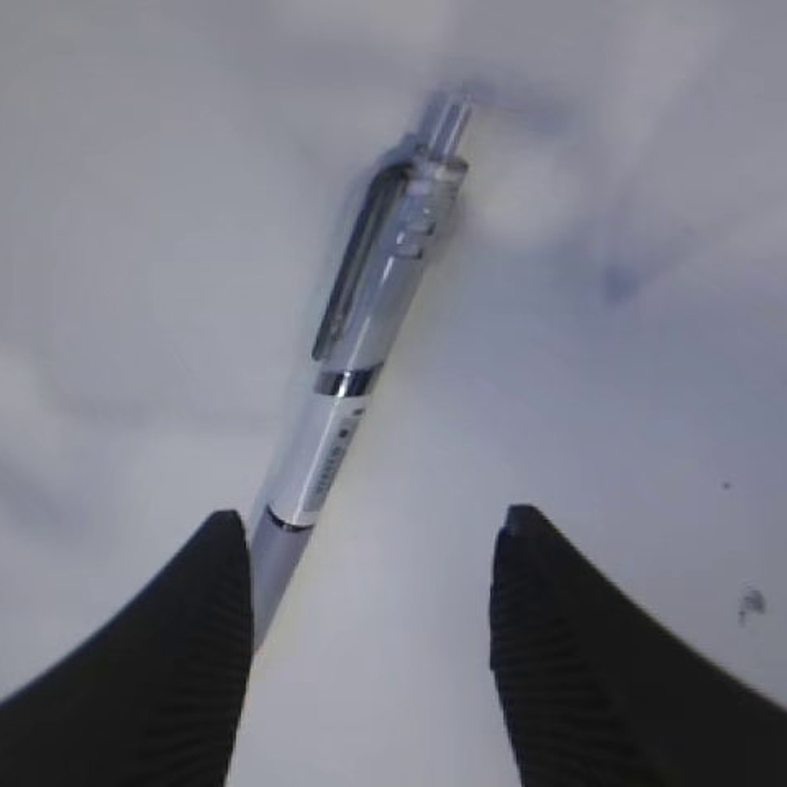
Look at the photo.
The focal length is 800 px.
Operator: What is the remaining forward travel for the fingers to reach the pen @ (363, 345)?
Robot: 5 cm
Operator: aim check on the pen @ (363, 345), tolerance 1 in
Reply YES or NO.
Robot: YES
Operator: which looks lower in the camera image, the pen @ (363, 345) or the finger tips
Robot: the finger tips
